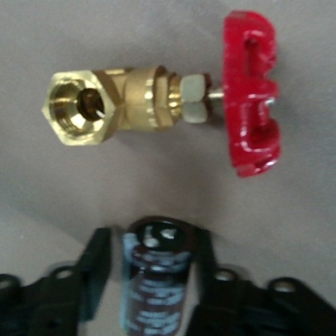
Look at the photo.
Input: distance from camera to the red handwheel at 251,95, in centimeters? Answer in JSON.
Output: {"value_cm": 8.8}
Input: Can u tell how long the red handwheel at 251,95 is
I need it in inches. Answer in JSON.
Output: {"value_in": 2.0}
